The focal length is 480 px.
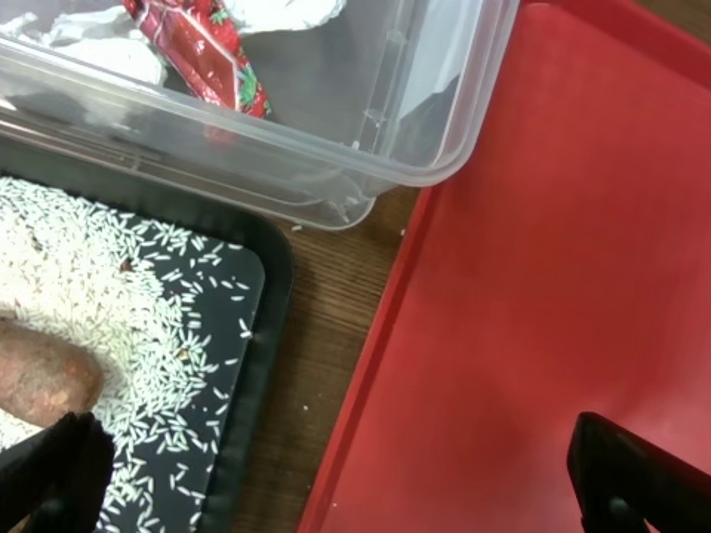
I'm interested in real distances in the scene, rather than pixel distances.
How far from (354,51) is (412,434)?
8.11 inches

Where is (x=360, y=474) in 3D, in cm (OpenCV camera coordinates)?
(0.2, 10.5, 24.2)

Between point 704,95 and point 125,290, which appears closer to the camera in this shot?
point 125,290

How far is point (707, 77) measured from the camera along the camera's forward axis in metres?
0.314

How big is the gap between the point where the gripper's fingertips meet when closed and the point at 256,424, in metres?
0.138

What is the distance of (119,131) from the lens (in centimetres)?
20.7

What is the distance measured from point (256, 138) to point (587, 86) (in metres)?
0.239

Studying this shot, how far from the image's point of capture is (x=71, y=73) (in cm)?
13.2

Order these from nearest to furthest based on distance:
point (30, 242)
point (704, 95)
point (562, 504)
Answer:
point (30, 242)
point (562, 504)
point (704, 95)

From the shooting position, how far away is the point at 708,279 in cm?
30.5

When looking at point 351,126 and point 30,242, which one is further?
point 351,126

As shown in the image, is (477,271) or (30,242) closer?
(30,242)

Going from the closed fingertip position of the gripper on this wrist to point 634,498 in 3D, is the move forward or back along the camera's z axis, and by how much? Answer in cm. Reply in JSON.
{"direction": "back", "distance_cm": 1.9}

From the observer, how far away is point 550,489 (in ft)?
0.878

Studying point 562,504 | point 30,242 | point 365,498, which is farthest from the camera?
point 562,504

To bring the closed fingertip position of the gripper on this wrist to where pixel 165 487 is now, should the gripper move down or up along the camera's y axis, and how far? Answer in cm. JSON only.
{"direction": "down", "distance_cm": 6.9}

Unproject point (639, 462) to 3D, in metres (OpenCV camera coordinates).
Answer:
(0.044, 0.030, 0.075)

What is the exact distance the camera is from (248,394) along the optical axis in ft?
0.741

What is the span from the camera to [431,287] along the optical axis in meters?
0.259

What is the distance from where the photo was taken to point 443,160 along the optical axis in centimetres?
15.3

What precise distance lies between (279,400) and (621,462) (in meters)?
0.182

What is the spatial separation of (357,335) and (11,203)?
174 mm

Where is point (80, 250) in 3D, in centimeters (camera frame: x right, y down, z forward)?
(-12.7, -0.7, 21.7)

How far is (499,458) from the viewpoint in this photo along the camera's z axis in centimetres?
26.1

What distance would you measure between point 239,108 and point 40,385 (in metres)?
0.139

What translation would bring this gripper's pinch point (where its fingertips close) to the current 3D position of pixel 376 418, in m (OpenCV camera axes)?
(0.015, 0.044, 0.151)

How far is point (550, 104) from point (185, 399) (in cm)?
25.9
